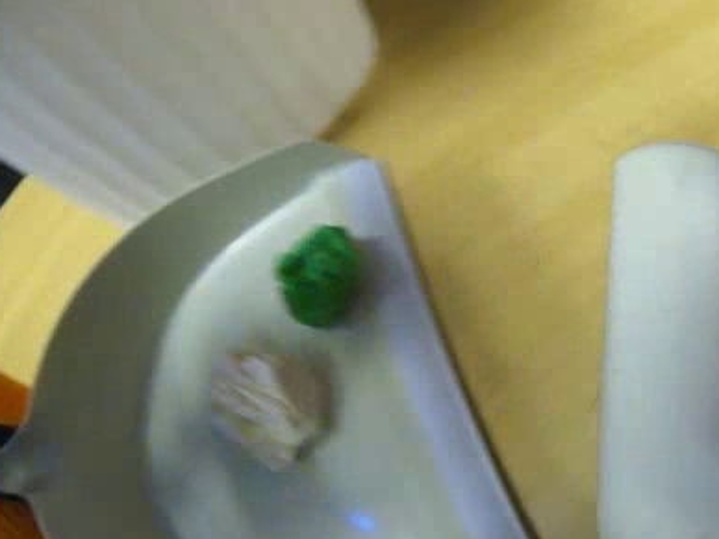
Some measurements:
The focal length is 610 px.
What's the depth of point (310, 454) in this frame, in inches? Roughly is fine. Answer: 8
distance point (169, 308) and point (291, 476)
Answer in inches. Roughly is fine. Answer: 5
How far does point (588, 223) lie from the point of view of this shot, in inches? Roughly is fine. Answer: 7
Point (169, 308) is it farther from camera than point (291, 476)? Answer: yes
